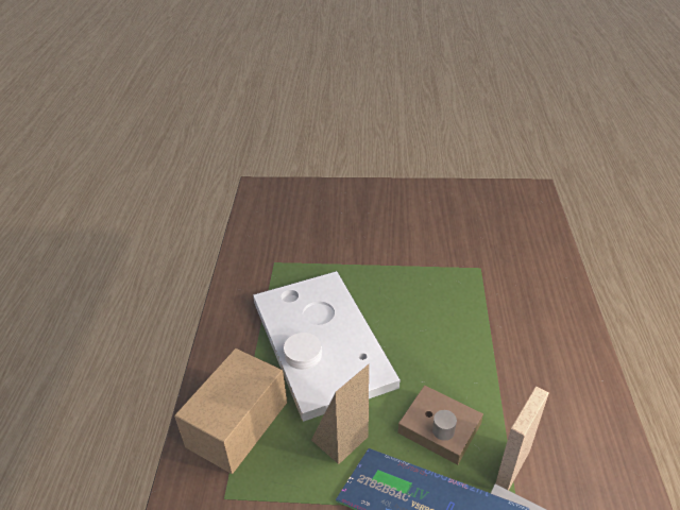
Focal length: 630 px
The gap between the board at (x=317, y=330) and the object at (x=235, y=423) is 1 centimetre.
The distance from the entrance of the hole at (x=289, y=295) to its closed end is 1 centimetre.
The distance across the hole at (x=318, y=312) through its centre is 4 centimetres.
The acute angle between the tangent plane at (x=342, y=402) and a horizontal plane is 90°.
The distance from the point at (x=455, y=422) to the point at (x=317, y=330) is 21 centimetres.
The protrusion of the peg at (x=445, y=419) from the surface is 2 centimetres.
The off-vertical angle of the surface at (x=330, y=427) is 0°.
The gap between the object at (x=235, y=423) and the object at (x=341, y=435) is 5 centimetres.
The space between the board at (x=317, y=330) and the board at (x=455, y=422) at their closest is 3 centimetres.
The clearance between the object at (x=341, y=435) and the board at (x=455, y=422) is 3 centimetres.
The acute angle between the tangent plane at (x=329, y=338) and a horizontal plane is 0°.
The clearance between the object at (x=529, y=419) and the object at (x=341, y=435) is 14 centimetres.
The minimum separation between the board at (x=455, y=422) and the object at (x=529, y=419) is 4 centimetres.
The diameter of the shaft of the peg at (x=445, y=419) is 2 centimetres.
